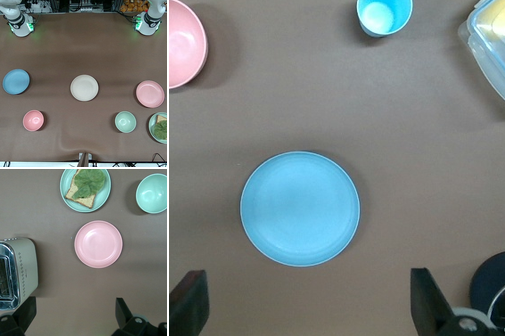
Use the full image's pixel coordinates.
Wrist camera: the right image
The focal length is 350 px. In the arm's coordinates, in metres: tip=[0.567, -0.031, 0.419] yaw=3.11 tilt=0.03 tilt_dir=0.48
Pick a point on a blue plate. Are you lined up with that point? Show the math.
Blue plate: at (300, 209)
Where the gripper would land: (332, 150)
Offset right in the image ≈ -0.056 m
Offset up in the image ≈ -0.102 m
Image right, in the arm's axes = (cos(yaw), sin(yaw)) = (cos(3.11), sin(3.11)) = (-1.000, 0.032)
Image up, in the arm's axes = (-sin(yaw), cos(yaw)) = (-0.032, -1.000)
Move = offset right × image right + offset up × image up = -0.056 × (-1.000, 0.032) + (-0.102) × (-0.032, -1.000) = (0.059, 0.100) m
Target = tip + move = (0.567, -0.031) + (0.059, 0.100) = (0.626, 0.069) m
Length of the move = √(0.059² + 0.100²) = 0.116 m
Lined up (within 0.02 m)? 0.116 ≥ 0.02, so no
